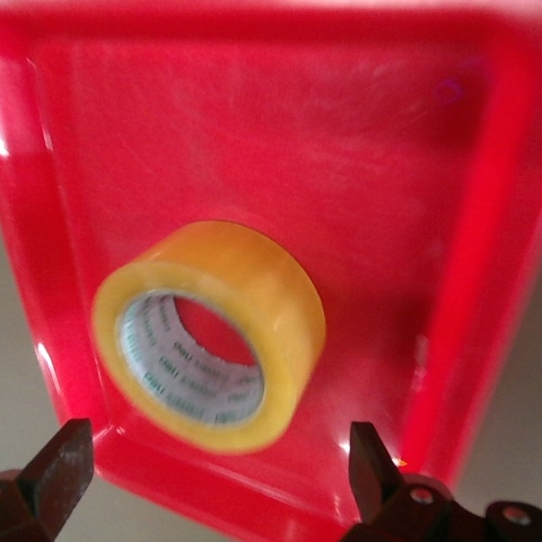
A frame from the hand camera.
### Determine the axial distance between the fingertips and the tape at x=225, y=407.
About 7.2 centimetres along the axis.

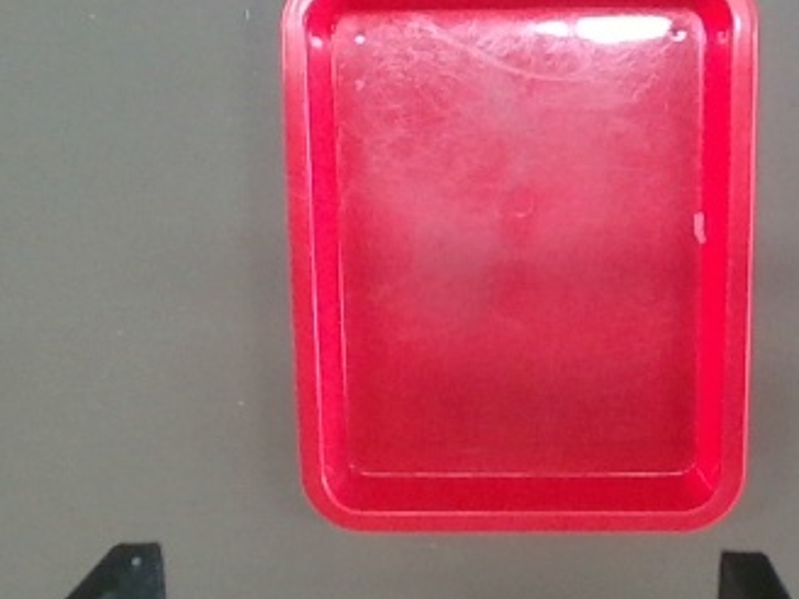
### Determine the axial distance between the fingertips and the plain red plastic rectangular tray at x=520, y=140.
About 40.9 centimetres along the axis.

